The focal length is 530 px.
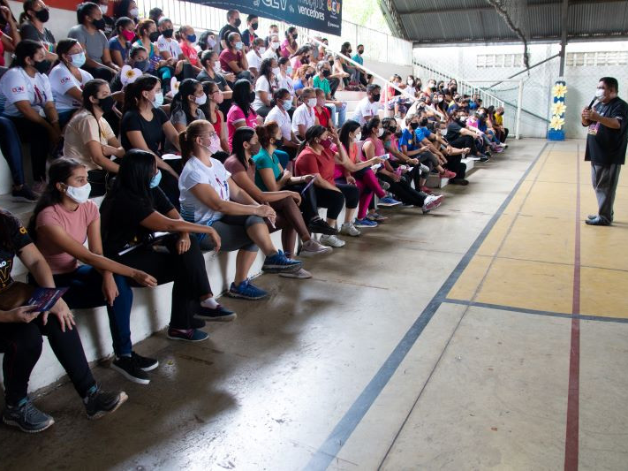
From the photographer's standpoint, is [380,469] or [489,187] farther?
[489,187]

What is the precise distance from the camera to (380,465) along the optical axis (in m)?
2.14

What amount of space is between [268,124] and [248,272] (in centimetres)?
127

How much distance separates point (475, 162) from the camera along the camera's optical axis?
37.5 feet

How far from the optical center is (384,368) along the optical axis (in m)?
2.89

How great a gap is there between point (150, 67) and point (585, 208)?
5.78m

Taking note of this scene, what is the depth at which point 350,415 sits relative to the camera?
8.13ft

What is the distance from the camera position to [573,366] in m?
2.86

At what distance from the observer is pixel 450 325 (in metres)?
3.41

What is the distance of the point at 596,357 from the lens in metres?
2.95

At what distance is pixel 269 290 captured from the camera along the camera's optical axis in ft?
13.5

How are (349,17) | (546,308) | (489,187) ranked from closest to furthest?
(546,308) → (489,187) → (349,17)

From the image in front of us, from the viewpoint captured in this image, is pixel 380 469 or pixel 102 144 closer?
pixel 380 469

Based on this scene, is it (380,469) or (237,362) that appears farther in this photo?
(237,362)

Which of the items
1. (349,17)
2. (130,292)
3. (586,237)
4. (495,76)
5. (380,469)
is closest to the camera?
(380,469)

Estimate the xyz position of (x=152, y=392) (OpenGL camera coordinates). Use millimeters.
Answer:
(-825, -803, -2726)

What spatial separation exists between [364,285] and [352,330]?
84 centimetres

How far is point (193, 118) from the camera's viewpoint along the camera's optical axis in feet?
16.8

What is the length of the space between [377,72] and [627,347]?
46.1 feet

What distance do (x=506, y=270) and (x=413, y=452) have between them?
2641mm

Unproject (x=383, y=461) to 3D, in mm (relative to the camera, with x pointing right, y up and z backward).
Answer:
(287, -927, -2163)

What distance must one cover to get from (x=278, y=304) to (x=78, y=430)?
5.54 feet

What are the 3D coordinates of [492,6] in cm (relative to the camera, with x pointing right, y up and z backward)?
(592, 759, -1740)
